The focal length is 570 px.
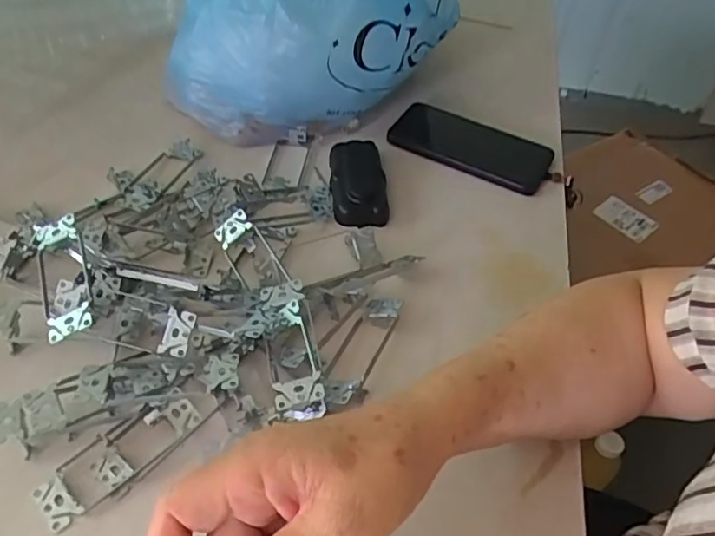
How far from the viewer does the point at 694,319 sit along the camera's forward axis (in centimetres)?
33.7

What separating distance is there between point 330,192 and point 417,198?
85 millimetres

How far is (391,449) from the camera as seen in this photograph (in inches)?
10.33

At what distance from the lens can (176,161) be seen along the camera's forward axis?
56.9 centimetres

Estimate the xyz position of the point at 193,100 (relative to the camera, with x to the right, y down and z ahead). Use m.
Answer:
(-0.169, -0.173, 0.588)

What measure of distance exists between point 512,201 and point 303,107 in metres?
0.229

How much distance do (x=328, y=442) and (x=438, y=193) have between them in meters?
0.346

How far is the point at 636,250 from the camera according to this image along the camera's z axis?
107.7 cm

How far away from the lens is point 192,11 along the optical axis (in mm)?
561

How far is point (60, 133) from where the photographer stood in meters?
0.585

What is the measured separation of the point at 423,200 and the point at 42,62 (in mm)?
417

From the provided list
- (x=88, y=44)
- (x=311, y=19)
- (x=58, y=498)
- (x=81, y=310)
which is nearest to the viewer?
(x=58, y=498)

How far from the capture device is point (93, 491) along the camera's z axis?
359mm

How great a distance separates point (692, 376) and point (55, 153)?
586 mm

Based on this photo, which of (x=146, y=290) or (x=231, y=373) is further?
(x=146, y=290)

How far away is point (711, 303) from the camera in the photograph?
330 mm

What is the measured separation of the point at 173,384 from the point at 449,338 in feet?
0.699

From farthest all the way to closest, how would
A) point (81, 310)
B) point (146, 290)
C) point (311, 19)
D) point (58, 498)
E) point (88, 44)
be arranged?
1. point (88, 44)
2. point (311, 19)
3. point (146, 290)
4. point (81, 310)
5. point (58, 498)

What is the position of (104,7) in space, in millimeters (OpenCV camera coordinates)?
(-251, -259, 566)

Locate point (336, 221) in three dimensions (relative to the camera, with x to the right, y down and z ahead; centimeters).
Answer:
(-2.0, -4.3, 52.9)

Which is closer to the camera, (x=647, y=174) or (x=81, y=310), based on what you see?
(x=81, y=310)

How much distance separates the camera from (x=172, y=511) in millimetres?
249

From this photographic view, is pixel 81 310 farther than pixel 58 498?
Yes
